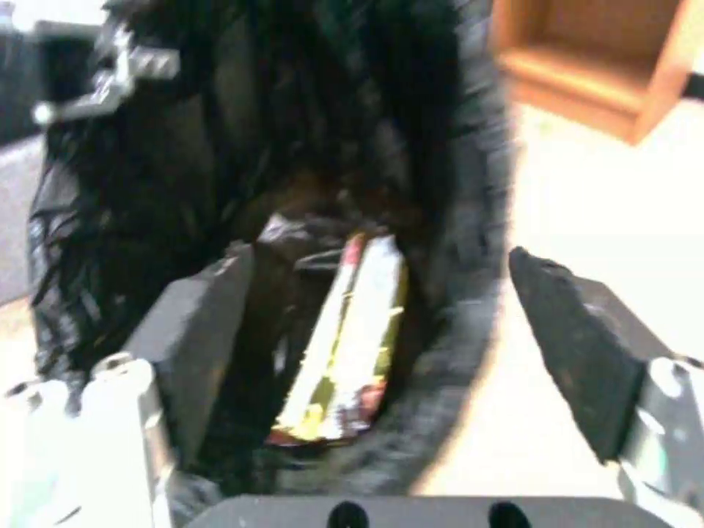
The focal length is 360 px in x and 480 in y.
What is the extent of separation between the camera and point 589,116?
33.09 inches

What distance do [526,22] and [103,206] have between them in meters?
1.101

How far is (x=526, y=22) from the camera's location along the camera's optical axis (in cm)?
99.8

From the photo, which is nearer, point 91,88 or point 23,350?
point 91,88

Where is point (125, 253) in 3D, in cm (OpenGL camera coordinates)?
(-20.2, 0.8, -31.3)

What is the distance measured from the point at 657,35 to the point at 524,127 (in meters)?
0.324

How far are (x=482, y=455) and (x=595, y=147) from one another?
689mm

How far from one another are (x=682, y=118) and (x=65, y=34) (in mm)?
1206

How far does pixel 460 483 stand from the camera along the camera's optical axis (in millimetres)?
375

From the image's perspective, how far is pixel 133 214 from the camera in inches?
12.13

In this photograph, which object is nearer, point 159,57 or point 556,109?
point 159,57

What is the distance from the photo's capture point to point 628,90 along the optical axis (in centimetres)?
80.5

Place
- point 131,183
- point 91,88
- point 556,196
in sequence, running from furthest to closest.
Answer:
point 556,196
point 131,183
point 91,88

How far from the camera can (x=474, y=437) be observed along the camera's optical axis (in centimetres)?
40.6

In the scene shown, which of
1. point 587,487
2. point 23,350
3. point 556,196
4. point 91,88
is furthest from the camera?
point 556,196

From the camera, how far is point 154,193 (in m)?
0.313

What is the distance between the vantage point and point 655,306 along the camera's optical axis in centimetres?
51.6

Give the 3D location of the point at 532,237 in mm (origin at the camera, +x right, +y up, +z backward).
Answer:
(315, 38, -624)

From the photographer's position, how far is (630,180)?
72.2 cm

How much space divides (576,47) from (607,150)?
31.1 cm

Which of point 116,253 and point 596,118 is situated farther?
point 596,118

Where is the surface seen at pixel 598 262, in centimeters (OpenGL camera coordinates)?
(40.0, 0.5, -57.8)

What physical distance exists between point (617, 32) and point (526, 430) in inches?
34.69
